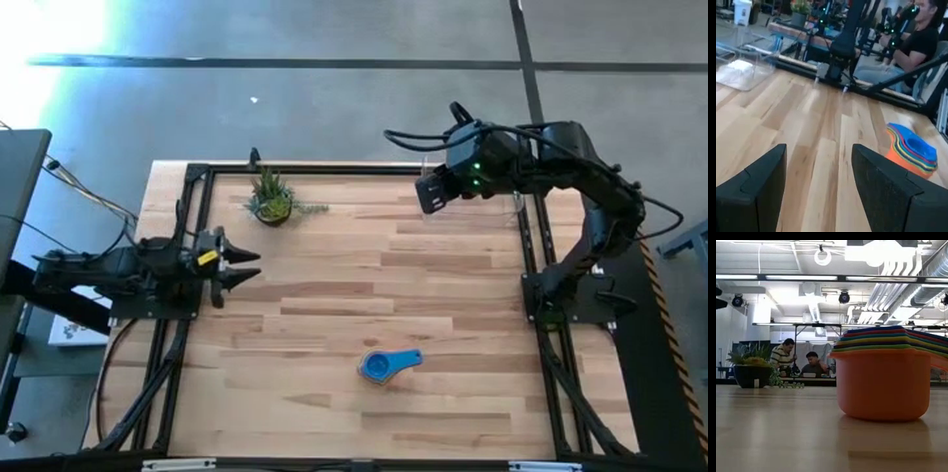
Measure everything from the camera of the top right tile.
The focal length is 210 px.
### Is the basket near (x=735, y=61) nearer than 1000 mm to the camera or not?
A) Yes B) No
A) Yes

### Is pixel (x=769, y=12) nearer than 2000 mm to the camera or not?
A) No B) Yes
A) No

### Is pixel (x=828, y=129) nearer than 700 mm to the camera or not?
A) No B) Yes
B) Yes

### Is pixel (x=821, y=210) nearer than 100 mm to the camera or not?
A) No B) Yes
A) No

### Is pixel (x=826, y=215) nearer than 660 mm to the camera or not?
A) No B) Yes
B) Yes

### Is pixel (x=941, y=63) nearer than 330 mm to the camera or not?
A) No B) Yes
A) No

